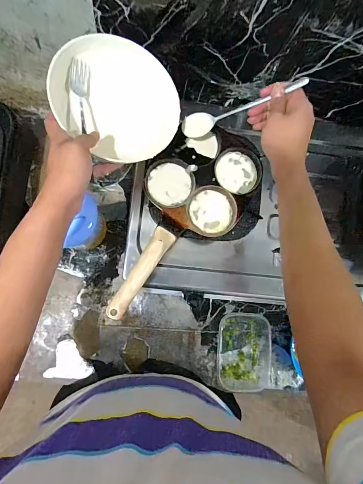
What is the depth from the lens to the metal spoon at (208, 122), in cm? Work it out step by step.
Opposite edges: (181, 126), (308, 84)
True size parallel to the image plane ≈ 21.0 cm
Size in pixels = √((308 − 181)² + (126 − 84)²) = 134 px
Focal length ≈ 300 px
Depth = focal length × true size ÷ size in pixels = 300 × 21.0 ÷ 134 = 47.0 cm
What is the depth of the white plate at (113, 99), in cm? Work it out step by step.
Opposite edges: (47, 98), (178, 98)
True size parallel to the image plane ≈ 19.5 cm
Size in pixels = 178 − 47 = 131 px
Depth = focal length × true size ÷ size in pixels = 300 × 19.5 ÷ 131 = 44.7 cm
